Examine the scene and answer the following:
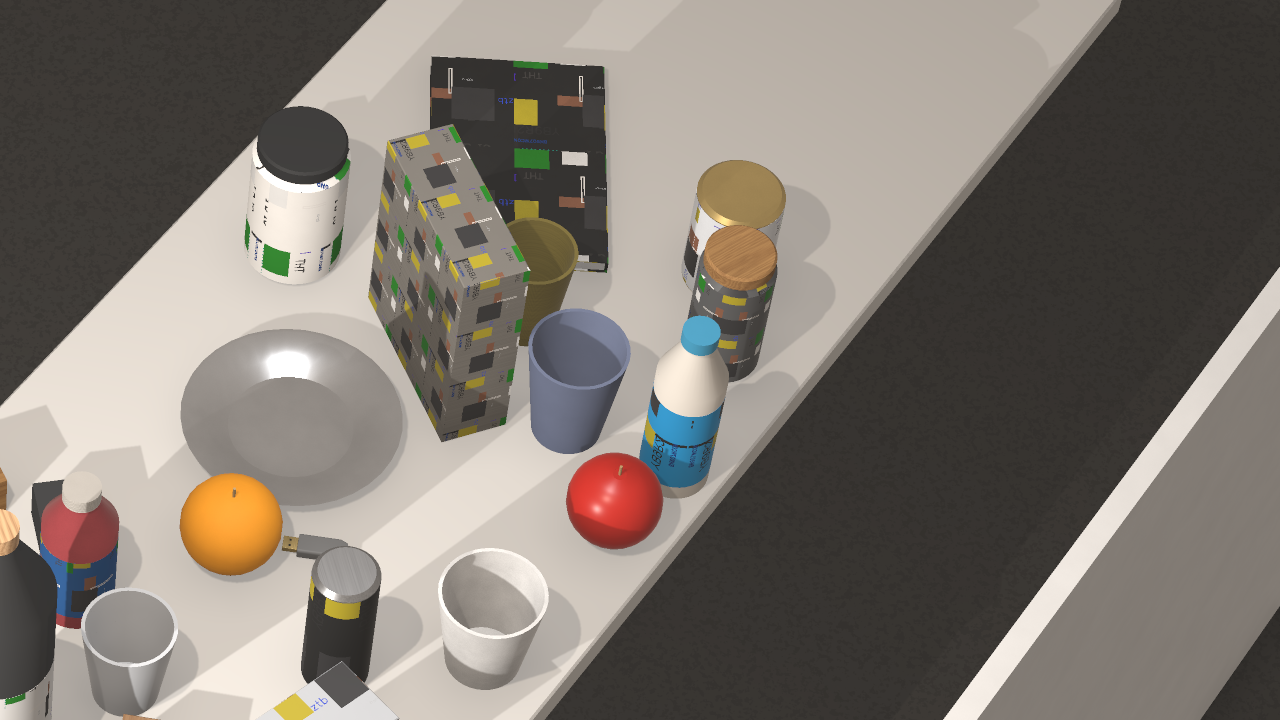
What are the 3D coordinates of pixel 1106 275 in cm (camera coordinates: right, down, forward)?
(47.1, -8.5, 513.4)

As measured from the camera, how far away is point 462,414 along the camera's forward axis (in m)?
4.090

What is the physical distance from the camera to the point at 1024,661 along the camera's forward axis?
3.759 metres

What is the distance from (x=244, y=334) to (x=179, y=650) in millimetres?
319

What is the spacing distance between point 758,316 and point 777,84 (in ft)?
1.120

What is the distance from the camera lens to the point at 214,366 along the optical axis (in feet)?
13.487

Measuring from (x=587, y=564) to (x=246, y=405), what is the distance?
30.8 cm

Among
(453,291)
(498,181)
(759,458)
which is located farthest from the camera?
(759,458)

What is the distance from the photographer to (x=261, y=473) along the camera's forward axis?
406.2 centimetres

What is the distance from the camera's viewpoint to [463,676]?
12.977ft

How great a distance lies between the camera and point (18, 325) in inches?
194.14

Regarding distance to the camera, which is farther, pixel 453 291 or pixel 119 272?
pixel 119 272

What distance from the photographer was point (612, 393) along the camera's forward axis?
13.323ft

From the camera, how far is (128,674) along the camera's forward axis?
3850 mm

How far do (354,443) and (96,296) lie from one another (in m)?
0.931

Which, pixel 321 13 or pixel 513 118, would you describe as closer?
pixel 513 118

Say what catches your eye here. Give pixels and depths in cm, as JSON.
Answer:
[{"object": "cup", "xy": [574, 377], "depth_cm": 413.1}, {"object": "book", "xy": [533, 140], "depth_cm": 430.2}]

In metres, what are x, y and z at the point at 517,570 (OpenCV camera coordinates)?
(-0.095, 0.163, 3.947)
